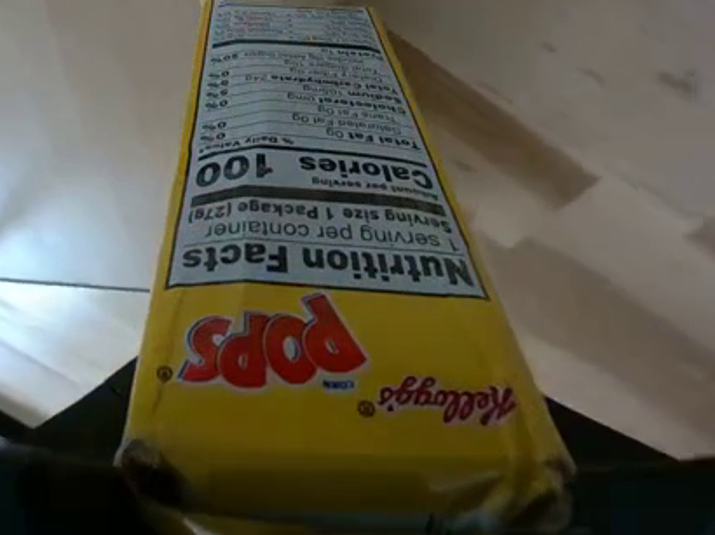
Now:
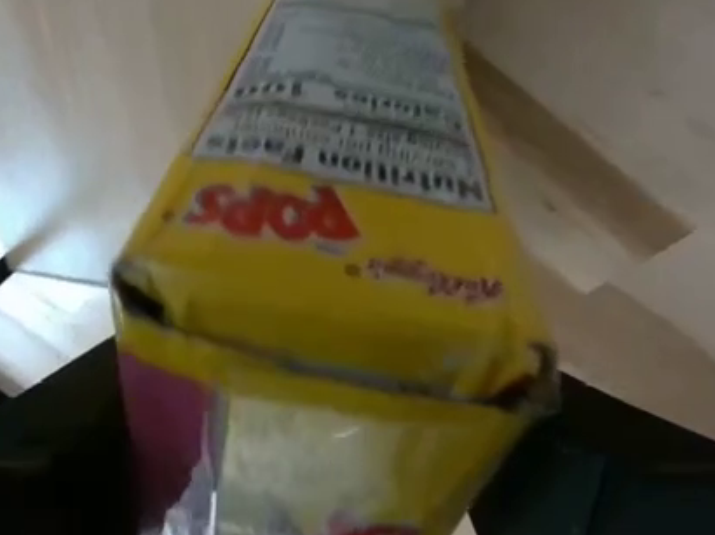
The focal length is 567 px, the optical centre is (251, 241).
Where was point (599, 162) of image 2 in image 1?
[503, 121]
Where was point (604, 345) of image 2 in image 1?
[534, 297]
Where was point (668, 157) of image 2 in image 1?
[567, 111]
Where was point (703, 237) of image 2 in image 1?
[610, 186]
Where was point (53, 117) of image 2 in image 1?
out of view
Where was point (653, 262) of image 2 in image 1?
[567, 213]
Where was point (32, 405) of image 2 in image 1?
on the gripper
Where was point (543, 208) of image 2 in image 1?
[458, 170]
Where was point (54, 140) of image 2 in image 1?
out of view
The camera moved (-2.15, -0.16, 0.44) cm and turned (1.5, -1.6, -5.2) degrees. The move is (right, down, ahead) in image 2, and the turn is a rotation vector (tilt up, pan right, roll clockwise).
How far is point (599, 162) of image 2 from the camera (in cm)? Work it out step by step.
Match in image 1: (503, 121)
Lens distortion: small
Without the rotation = (503, 121) rotated by (-1.5, 1.6, 5.2) degrees = (530, 159)
Disparity in x = 530 - 599 = -69 px
Pixels from centre = 530 - 251 = 279 px
Depth = (focal length · move right - pixels from centre · move ahead) / disparity = (567 · (-2.15) - 279 · 0.44) / (-69) = (-1219.05 - 122.76) / (-69) = -1341.81 / (-69) = 19.4 cm
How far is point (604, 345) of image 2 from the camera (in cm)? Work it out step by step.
Match in image 1: (534, 297)
Lens distortion: small
Without the rotation = (534, 297) rotated by (-1.5, 1.6, 5.2) degrees = (548, 340)
Disparity in x = 548 - 604 = -56 px
Pixels from centre = 548 - 251 = 297 px
Depth = (focal length · move right - pixels from centre · move ahead) / disparity = (567 · (-2.15) - 297 · 0.44) / (-56) = (-1219.05 - 130.68) / (-56) = -1349.73 / (-56) = 24.1 cm
